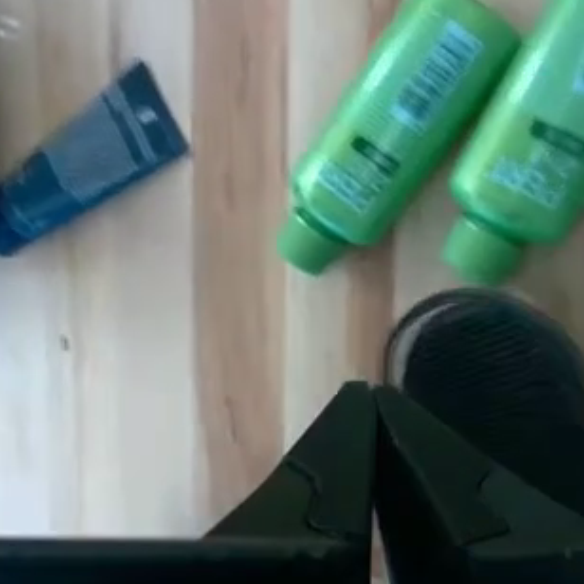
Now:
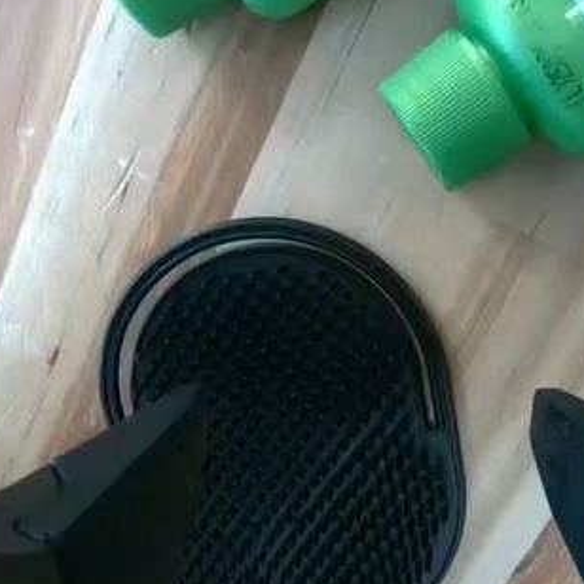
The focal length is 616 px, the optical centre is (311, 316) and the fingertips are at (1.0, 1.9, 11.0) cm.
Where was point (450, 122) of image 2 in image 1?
[478, 259]
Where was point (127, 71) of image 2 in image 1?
[310, 295]
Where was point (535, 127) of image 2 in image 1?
[522, 242]
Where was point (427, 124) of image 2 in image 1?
[467, 265]
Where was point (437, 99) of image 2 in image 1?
[468, 251]
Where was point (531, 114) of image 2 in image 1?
[516, 238]
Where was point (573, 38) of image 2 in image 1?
[515, 200]
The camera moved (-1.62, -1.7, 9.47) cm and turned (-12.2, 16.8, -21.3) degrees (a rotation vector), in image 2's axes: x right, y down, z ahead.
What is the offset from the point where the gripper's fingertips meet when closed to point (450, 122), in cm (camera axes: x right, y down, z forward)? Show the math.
Match in image 1: (478, 259)
Lens distortion: small
With the camera's turn undone = (478, 259) rotated by (12.2, -16.8, 21.3) degrees = (333, 161)
Disparity in x = 333 − 450 = -117 px
Pixels from centre = 333 − 311 = 22 px
Depth = (focal length × move right − pixels from centre × move ahead) ÷ disparity = (616 × (-1.62) − 22 × 9.47) ÷ (-117) = (-997.92 − 208.34) ÷ (-117) = -1206.26 ÷ (-117) = 10.3 cm
Right of the camera = (x − centre x) × depth ÷ focal length = (450 − 311) × 10.3 ÷ 616 = 2.3 cm
Down from the camera = (y − centre y) × depth ÷ focal length = (122 − 316) × 10.3 ÷ 616 = -3.2 cm
From the fingertips = (right, down, depth) − fingertips = (2.3, -3.2, 10.3) − (1.0, 1.9, 11.0) = (1.3, -5.1, -0.7) cm
If I closed now, would that point be between the fingertips? no
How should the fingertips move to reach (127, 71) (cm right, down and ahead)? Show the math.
Match in image 1: (310, 295)
Lens distortion: small
With the camera's turn undone = (310, 295) rotated by (12.2, -16.8, 21.3) degrees = (159, 125)
Disparity in y = 125 − 71 = 54 px
Pixels from centre = 125 − 316 = -191 px
Depth = (focal length × move down − pixels from centre × move ahead) ÷ disparity = (616 × (-1.7) − (-191) × 9.47) ÷ 54 = (-1047.2 − (-1808.77)) ÷ 54 = 761.57 ÷ 54 = 14.1 cm
Right of the camera = (x − centre x) × depth ÷ focal length = (127 − 311) × 14.1 ÷ 616 = -4.2 cm
Down from the camera = (y − centre y) × depth ÷ focal length = (71 − 316) × 14.1 ÷ 616 = -5.6 cm
From the fingertips = (right, down, depth) − fingertips = (-4.2, -5.6, 14.1) − (1.0, 1.9, 11.0) = (-5.2, -7.5, 3.1) cm
If I closed now, would that point be between the fingertips? no
